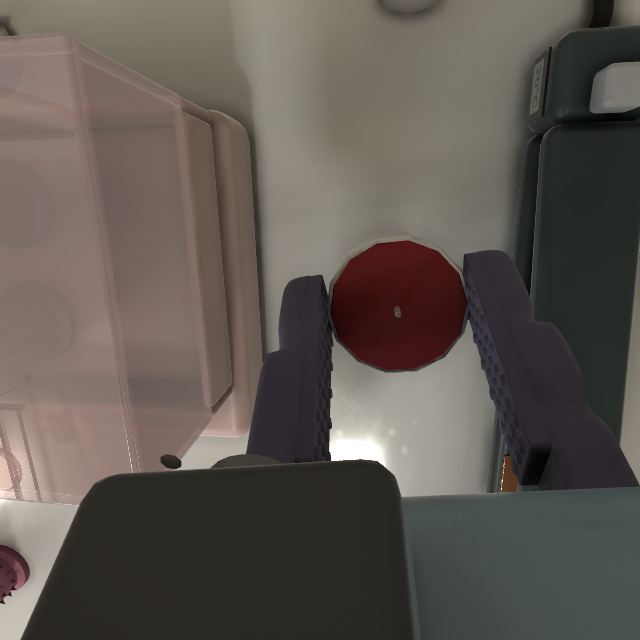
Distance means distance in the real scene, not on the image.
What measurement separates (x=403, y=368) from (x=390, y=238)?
0.035m

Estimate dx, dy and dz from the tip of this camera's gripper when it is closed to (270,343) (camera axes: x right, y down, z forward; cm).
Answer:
(-2.7, 1.9, 8.2)

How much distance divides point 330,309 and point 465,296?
0.115 ft

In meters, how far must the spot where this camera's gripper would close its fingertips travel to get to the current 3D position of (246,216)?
0.069

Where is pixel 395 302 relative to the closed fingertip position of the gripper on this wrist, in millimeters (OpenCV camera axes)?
(17, 3, -11)

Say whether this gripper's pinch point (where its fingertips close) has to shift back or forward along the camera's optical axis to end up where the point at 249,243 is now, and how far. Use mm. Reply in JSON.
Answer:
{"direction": "forward", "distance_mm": 54}

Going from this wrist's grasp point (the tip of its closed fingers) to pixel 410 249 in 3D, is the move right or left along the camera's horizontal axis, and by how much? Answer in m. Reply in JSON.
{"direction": "right", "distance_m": 0.020}

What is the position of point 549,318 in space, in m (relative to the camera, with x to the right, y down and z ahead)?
(0.079, -0.001, 0.141)

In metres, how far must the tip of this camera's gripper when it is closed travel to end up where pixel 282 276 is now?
0.076

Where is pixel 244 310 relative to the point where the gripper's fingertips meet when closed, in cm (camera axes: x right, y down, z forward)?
(-3.4, 0.4, 5.0)

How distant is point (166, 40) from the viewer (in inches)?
6.70

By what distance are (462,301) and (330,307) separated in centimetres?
3.4

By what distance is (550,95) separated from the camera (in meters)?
0.136

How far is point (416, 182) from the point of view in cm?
17.2

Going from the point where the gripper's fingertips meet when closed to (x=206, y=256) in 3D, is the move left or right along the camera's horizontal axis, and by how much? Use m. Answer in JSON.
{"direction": "left", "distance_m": 0.042}

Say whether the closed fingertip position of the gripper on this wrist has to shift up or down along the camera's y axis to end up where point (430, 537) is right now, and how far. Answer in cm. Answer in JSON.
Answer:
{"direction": "down", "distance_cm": 3.4}

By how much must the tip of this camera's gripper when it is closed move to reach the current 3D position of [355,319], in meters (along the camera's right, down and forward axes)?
(0.007, 0.007, -0.009)

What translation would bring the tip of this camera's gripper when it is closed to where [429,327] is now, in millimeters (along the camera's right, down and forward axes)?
(26, 9, -11)

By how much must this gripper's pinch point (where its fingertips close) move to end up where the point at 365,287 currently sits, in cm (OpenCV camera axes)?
(0.9, -0.1, -1.1)

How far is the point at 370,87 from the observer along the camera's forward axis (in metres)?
0.165
